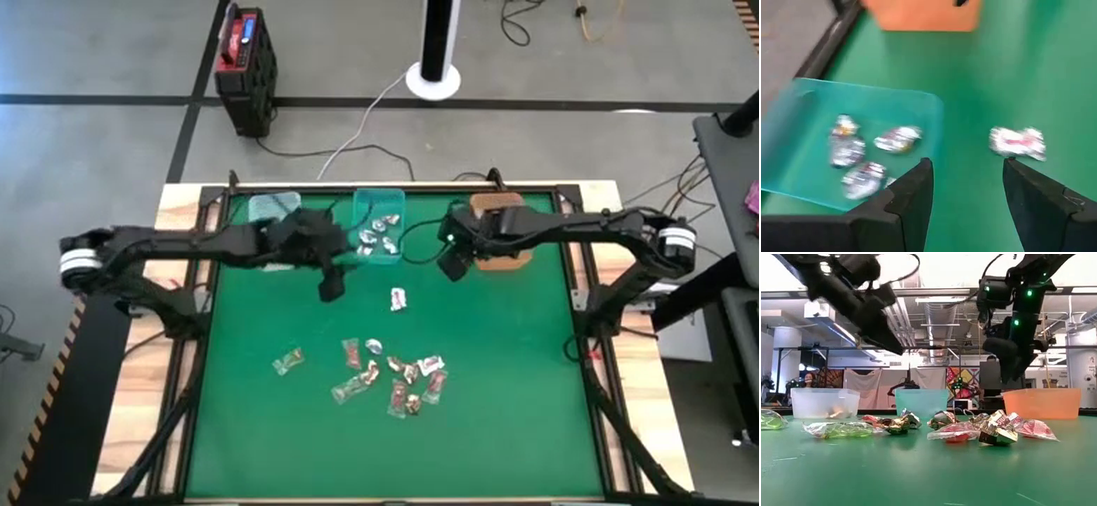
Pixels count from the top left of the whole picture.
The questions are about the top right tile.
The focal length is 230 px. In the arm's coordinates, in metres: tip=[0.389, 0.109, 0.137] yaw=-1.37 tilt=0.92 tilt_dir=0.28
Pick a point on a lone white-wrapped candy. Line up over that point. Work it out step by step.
Lone white-wrapped candy: at (1017, 141)
Spot straight below the gripper: (973, 221)
Error right in the picture: about 0.053 m
Error up in the picture: about 0.081 m
Picture right, in the arm's axes = (cos(yaw), sin(yaw)) = (cos(-1.37), sin(-1.37)) = (0.199, -0.980)
Picture up, in the arm's axes = (-sin(yaw), cos(yaw)) = (0.980, 0.199)
Move = error right * picture right + error up * picture up = 0.053 * (0.199, -0.980) + 0.081 * (0.980, 0.199) = (0.090, -0.036) m
Target = tip + move = (0.389, 0.109) + (0.090, -0.036) = (0.479, 0.073) m
Length of the move = sqrt(0.090^2 + (-0.036)^2) = 0.097 m
Lined up before the move (within 0.02 m)? 0.097 >= 0.02, so no
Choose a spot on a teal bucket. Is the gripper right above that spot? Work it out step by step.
Teal bucket: at (806, 112)
Spot straight below the gripper: (973, 221)
Error right in the picture: about -0.197 m
Error up in the picture: about 0.124 m
Picture right, in the arm's axes = (cos(yaw), sin(yaw)) = (cos(-1.37), sin(-1.37)) = (0.199, -0.980)
Picture up, in the arm's axes = (-sin(yaw), cos(yaw)) = (0.980, 0.199)
Move = error right * picture right + error up * picture up = -0.197 * (0.199, -0.980) + 0.124 * (0.980, 0.199) = (0.082, 0.218) m
Target = tip + move = (0.389, 0.109) + (0.082, 0.218) = (0.471, 0.327) m
Length of the move = sqrt(0.082^2 + 0.218^2) = 0.233 m
Lined up (within 0.02 m)? 0.233 >= 0.02, so no
